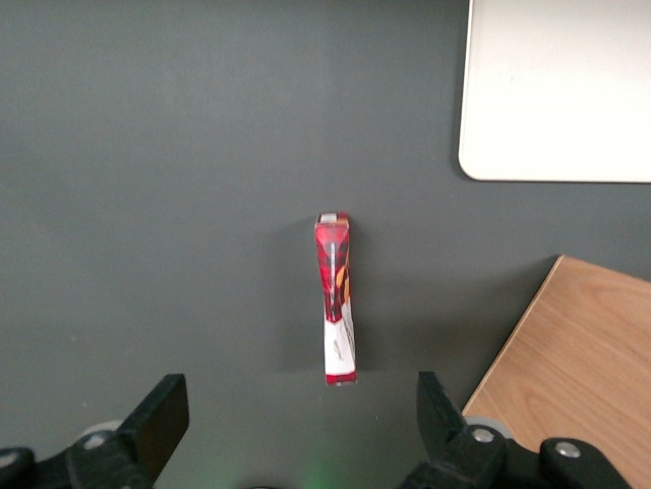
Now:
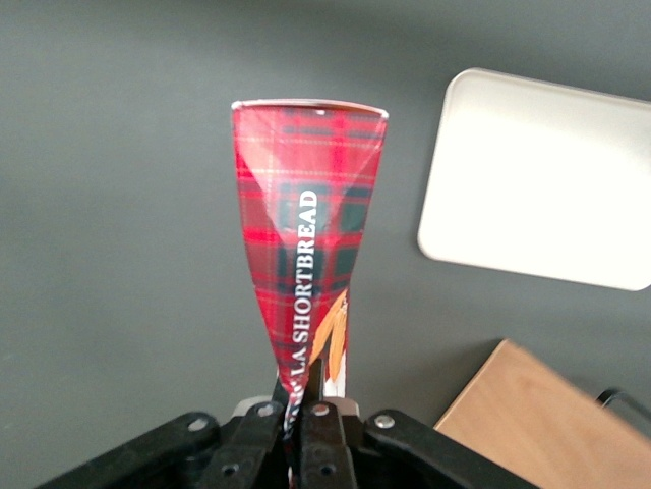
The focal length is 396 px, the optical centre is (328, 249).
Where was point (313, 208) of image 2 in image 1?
moved
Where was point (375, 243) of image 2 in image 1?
[415, 174]
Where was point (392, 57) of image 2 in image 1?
out of view
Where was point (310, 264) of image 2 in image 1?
moved
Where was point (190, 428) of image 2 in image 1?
on the gripper
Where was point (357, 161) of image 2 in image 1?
moved
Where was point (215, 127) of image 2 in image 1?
[235, 78]
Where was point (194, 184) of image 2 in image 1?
[223, 140]
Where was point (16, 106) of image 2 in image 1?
[38, 88]
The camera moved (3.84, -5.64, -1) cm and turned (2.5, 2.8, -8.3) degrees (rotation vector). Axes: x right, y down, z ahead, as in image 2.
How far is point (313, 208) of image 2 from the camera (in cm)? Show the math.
Match in image 1: it moved, so can't triangulate
Depth ≈ 10.4 cm
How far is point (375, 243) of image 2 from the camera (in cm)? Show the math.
Match in image 1: (415, 174)
Lens distortion: small
Corrected for the turn = (415, 174) rotated by (-2.5, -2.8, 8.3) degrees = (403, 204)
Disparity in y = 204 - 243 = -39 px
Pixels from centre = 204 - 249 = -45 px
Depth = (focal length · move down - pixels from centre · move ahead) / disparity = (396 · (-5.64) - (-45) · (-1)) / (-39) = (-2233.44 - 45) / (-39) = -2278.44 / (-39) = 58.4 cm
